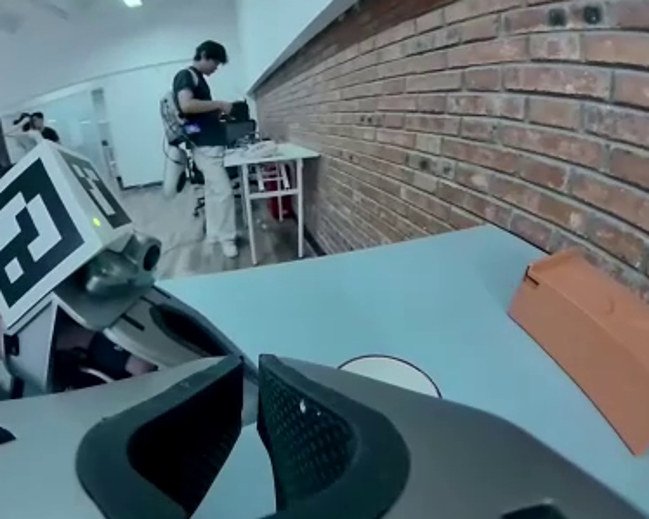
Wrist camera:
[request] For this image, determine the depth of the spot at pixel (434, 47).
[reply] 58.4 cm.
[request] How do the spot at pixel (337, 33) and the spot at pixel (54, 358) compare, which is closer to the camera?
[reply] The spot at pixel (54, 358).
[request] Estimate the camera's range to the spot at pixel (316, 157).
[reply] 159.4 cm.
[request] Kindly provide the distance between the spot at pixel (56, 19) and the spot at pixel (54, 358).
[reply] 510.6 cm.
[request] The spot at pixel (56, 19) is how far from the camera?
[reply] 152.3 cm.
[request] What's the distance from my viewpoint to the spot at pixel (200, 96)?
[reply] 142.5 cm.
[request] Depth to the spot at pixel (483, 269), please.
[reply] 44.7 cm.
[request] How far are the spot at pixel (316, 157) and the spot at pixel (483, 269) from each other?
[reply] 136.1 cm.
